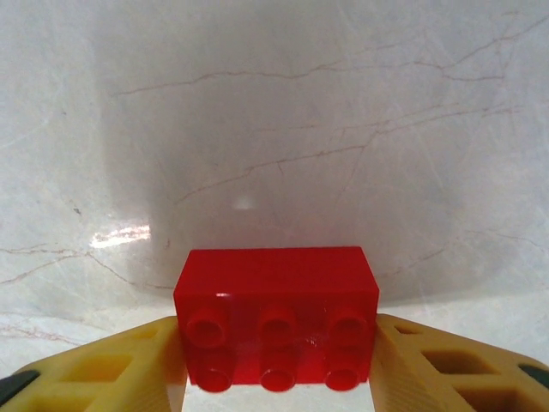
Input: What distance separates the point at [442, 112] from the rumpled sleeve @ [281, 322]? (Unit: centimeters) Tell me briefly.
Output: This image doesn't seem to have a rumpled sleeve in it.
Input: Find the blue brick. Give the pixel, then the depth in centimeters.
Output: I can't find the blue brick in this picture.
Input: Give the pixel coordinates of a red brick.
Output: [276, 322]
